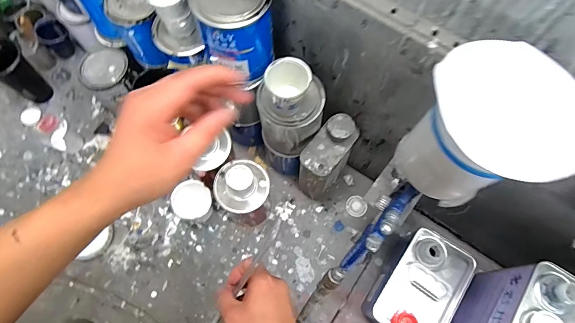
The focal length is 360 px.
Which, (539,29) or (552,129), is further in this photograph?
(539,29)

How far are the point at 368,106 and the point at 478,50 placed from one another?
309mm

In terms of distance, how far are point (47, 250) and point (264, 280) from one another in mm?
219

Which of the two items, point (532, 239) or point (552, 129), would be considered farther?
point (532, 239)

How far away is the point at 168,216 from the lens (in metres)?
0.759

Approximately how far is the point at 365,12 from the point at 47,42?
783mm

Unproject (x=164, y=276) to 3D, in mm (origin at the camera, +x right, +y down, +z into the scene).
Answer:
(-250, 233, 720)

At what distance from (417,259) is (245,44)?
17.35 inches

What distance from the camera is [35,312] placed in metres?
0.698

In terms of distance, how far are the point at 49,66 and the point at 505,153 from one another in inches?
39.64

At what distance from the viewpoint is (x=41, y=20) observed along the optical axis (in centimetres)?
82.8

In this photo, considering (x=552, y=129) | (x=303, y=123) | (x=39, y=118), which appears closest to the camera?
(x=552, y=129)

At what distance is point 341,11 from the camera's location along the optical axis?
0.407 meters

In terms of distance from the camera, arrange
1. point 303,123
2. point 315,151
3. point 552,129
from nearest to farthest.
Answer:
point 552,129
point 303,123
point 315,151

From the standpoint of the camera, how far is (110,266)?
0.723m

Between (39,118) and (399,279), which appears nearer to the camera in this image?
(399,279)

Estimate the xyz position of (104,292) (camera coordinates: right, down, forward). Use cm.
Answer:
(-36.4, 26.1, 70.7)

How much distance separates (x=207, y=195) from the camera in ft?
2.272

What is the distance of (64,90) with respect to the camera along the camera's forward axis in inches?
34.19

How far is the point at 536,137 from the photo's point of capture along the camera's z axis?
0.259m

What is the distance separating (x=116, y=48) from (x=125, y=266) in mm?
456

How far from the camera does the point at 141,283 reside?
715 millimetres

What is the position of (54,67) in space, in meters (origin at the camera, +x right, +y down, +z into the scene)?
(-0.585, -0.236, 0.893)
